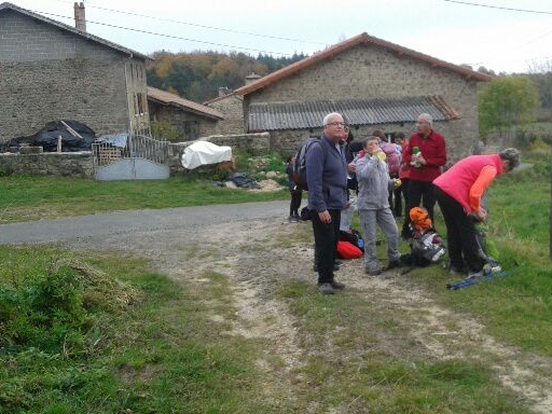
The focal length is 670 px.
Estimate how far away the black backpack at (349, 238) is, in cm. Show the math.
Opposite edges: (339, 231), (364, 243)
True span ≈ 36.0 cm
Span in pixels = √((364 − 339)² + (243 − 231)²) = 28 px
Depth = focal length × true span ÷ span in pixels = 670 × 36.0 ÷ 28 = 861.4 cm
